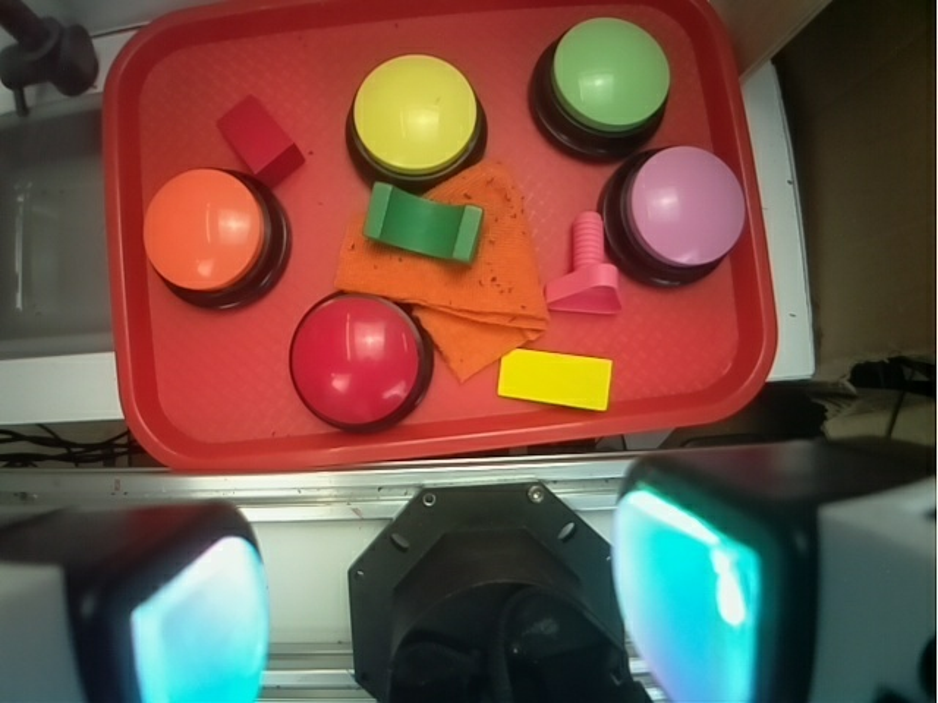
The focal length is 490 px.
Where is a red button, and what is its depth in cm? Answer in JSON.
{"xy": [358, 356], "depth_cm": 26.8}
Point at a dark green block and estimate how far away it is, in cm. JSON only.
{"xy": [424, 223], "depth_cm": 27.8}
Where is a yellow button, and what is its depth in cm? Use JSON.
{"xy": [418, 114], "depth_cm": 27.2}
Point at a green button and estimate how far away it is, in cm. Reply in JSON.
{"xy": [610, 76], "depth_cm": 27.7}
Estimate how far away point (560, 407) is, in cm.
29.9
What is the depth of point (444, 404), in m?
0.30
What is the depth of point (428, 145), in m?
0.27
